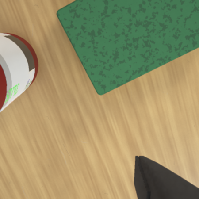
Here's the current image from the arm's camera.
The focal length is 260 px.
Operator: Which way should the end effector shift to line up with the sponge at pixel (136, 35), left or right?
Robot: right
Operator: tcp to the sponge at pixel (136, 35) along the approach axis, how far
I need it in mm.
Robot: 95 millimetres
